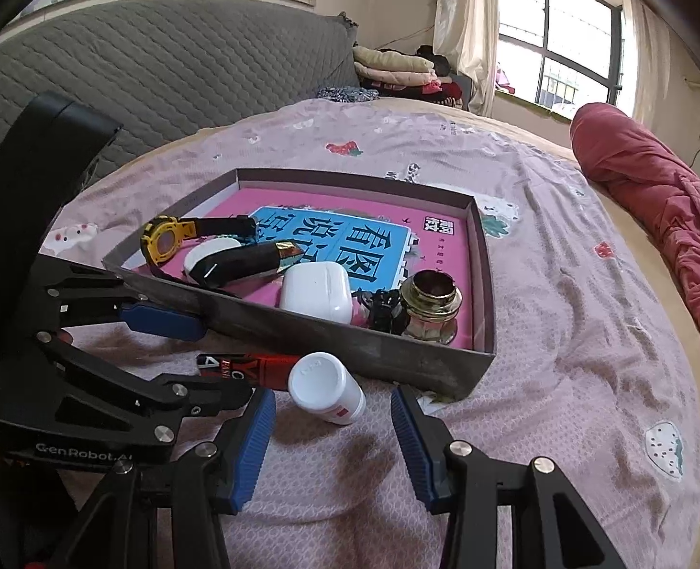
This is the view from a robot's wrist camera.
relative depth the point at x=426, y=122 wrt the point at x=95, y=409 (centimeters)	69.4
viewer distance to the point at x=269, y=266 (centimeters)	20.0
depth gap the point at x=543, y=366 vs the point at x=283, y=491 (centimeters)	5.6
